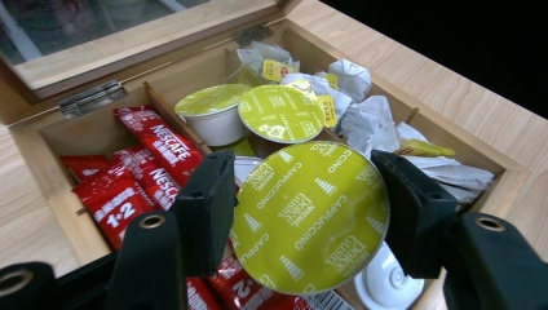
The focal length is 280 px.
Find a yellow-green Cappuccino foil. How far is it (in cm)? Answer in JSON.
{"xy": [313, 209], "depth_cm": 8.1}
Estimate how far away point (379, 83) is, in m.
0.219
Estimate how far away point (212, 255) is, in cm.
6.8
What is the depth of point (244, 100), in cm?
17.3
